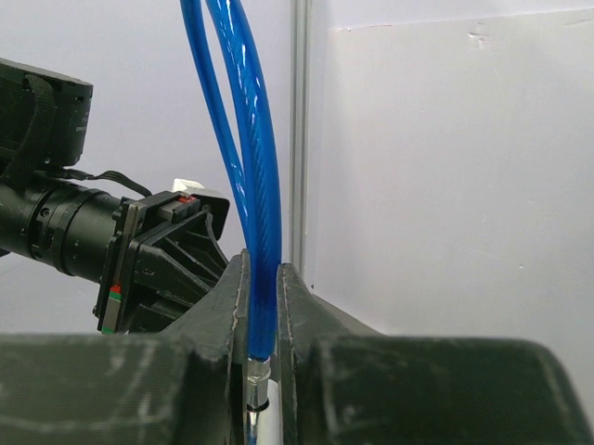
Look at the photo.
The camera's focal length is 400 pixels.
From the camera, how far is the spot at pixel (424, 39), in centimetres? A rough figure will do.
67 cm
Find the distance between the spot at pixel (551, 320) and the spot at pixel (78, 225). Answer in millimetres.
649 mm
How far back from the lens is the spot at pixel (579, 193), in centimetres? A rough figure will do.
55 cm
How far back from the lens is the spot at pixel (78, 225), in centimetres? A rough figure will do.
23 cm
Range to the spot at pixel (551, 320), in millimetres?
612 mm
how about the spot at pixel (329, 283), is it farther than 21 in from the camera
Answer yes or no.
Yes
